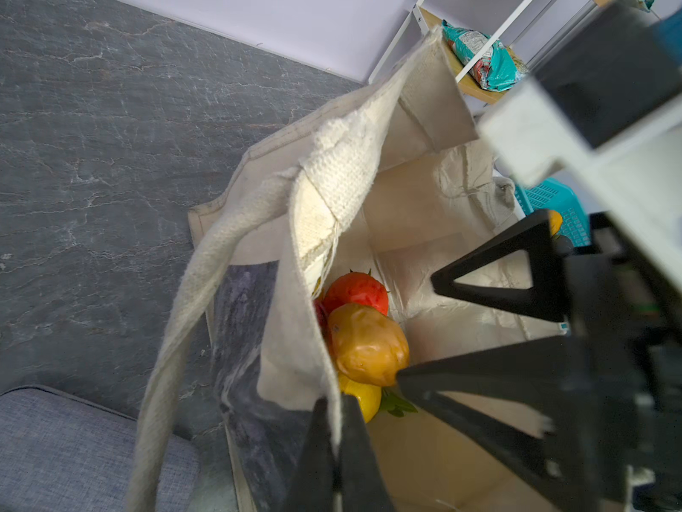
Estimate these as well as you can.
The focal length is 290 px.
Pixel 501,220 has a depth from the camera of 27.2 centimeters.
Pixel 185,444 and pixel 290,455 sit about 20.0 centimeters from each other.
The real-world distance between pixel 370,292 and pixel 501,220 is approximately 13.7 centimeters.
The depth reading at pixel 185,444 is 24.1 centimeters.
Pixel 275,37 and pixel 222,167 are 33.0 centimeters apart.
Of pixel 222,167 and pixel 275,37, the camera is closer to pixel 222,167.
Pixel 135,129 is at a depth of 35.7 centimeters.
